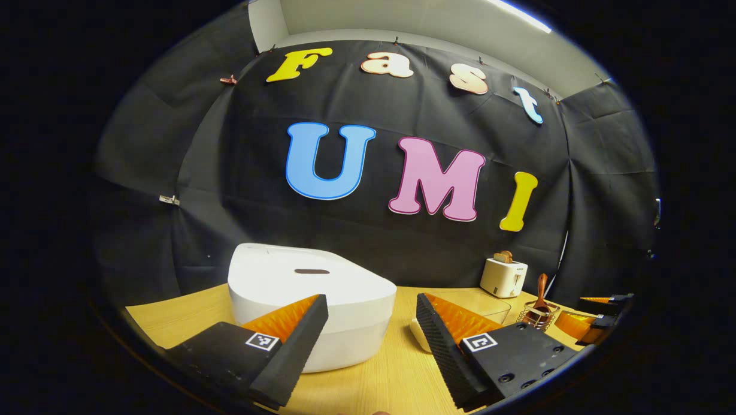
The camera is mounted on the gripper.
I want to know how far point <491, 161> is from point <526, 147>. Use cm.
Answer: I'd say 23.6 cm.
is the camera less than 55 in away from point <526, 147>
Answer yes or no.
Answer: yes
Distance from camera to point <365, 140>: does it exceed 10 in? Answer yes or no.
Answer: yes
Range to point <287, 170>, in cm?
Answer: Close to 63.1 cm.
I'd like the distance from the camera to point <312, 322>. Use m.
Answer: I'd say 0.098 m.
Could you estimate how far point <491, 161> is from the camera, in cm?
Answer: Close to 63.4 cm.
